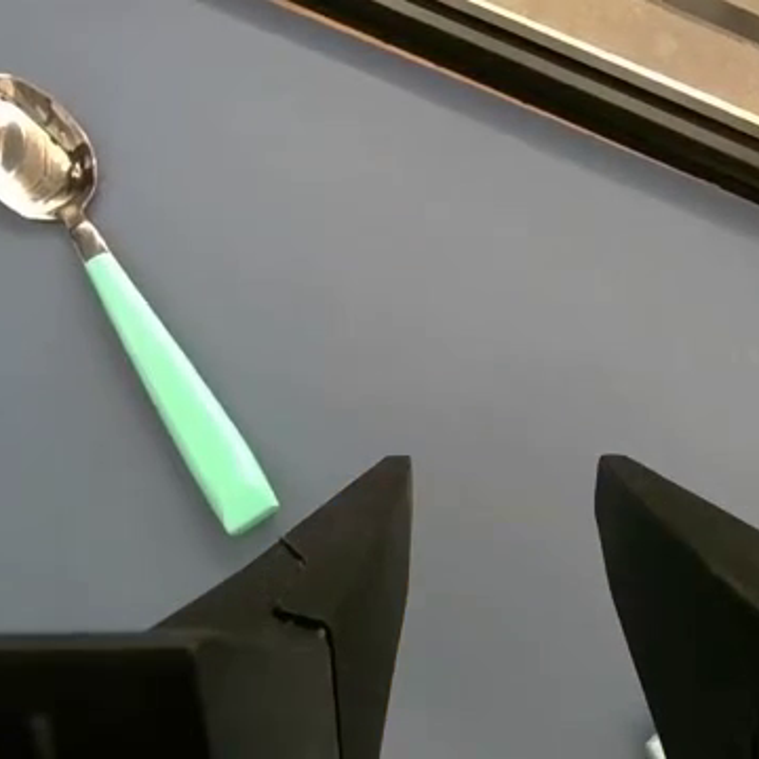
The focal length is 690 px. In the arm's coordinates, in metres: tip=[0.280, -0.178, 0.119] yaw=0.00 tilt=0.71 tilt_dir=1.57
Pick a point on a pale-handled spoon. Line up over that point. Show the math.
Pale-handled spoon: at (30, 148)
Spot straight below the gripper: (490, 564)
Error right in the picture ≈ -0.167 m
Error up in the picture ≈ 0.145 m
Picture right, in the arm's axes = (cos(yaw), sin(yaw)) = (cos(0.00), sin(0.00)) = (1.000, 0.000)
Picture up, in the arm's axes = (-sin(yaw), cos(yaw)) = (0.000, 1.000)
Move = error right × picture right + error up × picture up = -0.167 × (1.000, 0.000) + 0.145 × (0.000, 1.000) = (-0.167, 0.145) m
New position = tip + move = (0.280, -0.178) + (-0.167, 0.145) = (0.113, -0.033) m
Length of the move = √((-0.167)² + 0.145²) = 0.221 m
Already lined up (within 0.02 m)? 0.221 ≥ 0.02, so no
